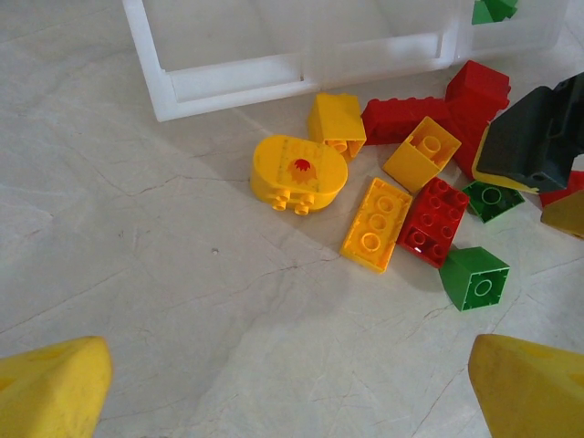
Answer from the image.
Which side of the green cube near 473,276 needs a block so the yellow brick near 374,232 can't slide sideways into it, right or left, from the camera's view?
Left

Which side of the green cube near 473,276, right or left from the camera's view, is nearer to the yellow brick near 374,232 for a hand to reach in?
Left

